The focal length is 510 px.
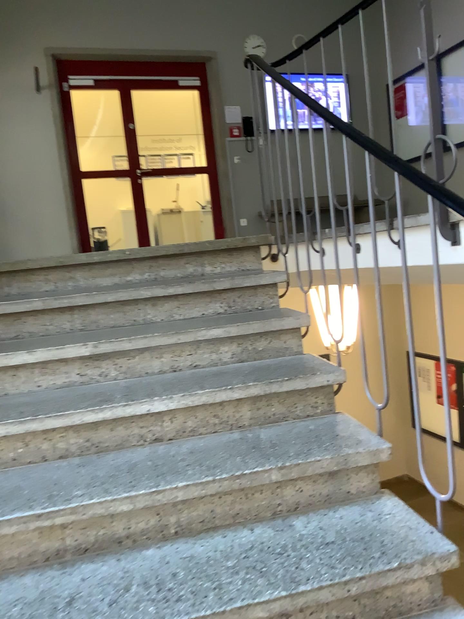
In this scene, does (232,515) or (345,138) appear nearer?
(232,515)

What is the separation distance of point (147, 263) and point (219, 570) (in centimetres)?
158

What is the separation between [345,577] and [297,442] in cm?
45

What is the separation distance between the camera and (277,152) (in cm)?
241

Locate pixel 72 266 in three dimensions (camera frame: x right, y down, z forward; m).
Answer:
(-0.77, -0.18, 2.49)

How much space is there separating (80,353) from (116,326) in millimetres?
220

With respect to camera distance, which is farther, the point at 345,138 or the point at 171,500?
the point at 345,138

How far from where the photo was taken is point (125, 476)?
4.79 feet

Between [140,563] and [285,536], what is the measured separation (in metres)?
0.38

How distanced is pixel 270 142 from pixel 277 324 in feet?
3.01

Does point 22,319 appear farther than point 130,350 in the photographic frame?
Yes

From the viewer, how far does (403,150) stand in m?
2.06

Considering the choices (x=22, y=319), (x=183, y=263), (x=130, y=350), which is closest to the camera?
(x=130, y=350)

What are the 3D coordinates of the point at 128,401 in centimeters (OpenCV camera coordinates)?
(-34, 32, 170)

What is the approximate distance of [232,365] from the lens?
1.98 m

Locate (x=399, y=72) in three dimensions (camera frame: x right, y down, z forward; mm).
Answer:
(673, -923, 2066)

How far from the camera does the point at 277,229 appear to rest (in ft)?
8.36

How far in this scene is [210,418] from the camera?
1.74 meters

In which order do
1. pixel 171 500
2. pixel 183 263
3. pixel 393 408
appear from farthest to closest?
pixel 183 263 → pixel 393 408 → pixel 171 500

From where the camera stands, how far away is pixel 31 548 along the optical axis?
136cm

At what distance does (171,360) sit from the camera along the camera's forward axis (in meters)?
2.00

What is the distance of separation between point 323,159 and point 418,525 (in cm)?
148

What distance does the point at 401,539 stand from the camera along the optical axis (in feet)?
4.31
